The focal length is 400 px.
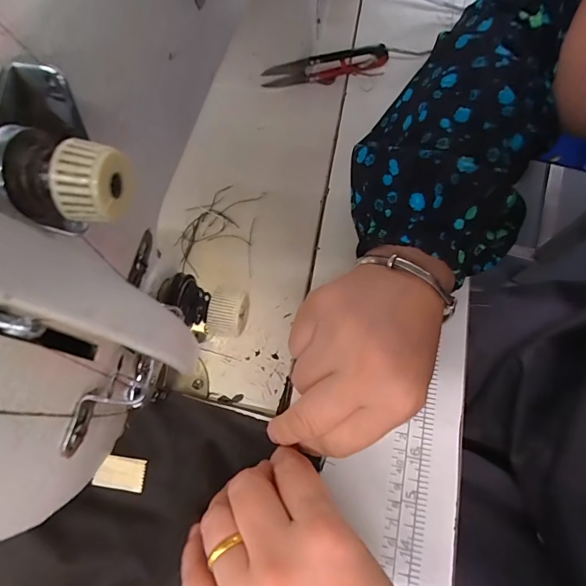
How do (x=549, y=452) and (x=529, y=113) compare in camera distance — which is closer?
(x=529, y=113)

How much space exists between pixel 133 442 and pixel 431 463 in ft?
0.619

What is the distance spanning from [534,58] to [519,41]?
0.014m

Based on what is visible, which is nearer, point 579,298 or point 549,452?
point 549,452

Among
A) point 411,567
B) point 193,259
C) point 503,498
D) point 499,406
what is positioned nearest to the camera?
point 411,567

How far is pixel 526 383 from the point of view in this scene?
1.265 ft

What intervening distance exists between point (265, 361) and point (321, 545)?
0.131 m

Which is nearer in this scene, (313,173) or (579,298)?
(313,173)

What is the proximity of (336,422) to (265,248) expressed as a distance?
5.82 inches

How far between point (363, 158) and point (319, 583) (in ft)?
0.723

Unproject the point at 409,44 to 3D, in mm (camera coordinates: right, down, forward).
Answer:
(112, -237, 383)

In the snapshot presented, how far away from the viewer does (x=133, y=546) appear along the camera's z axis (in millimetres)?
236

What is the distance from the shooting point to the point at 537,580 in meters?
0.305

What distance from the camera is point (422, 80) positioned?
28.0 cm

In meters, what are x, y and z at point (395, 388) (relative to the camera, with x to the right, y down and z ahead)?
(0.047, 0.044, 0.183)

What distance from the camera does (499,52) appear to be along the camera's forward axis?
243 millimetres

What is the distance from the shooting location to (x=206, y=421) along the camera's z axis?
0.853 ft

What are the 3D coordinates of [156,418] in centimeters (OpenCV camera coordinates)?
(-8.9, 8.1, 26.1)

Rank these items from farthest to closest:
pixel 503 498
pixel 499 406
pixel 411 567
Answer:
pixel 499 406, pixel 503 498, pixel 411 567

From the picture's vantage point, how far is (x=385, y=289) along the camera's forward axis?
21.5 centimetres

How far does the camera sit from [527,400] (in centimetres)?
38.4

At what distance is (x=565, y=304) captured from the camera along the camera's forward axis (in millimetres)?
431

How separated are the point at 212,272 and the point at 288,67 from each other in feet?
0.583
